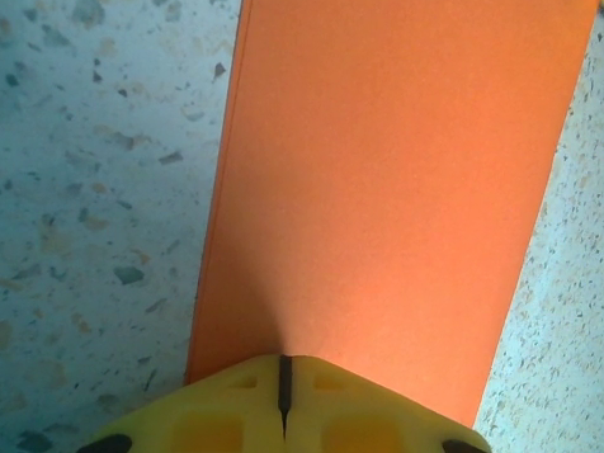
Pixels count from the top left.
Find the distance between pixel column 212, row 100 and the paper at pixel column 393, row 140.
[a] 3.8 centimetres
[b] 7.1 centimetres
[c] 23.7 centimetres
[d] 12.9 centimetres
a
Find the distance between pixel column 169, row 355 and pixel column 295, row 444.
2.7 centimetres
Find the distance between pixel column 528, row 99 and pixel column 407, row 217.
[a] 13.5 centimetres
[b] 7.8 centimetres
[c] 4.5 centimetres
c
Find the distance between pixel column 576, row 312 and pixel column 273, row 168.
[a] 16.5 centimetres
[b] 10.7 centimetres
a
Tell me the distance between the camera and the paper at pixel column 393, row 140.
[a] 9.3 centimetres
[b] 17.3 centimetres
a
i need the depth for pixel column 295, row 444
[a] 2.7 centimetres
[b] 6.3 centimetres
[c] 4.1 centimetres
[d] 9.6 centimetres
b
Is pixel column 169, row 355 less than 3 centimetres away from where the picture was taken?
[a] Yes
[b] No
b
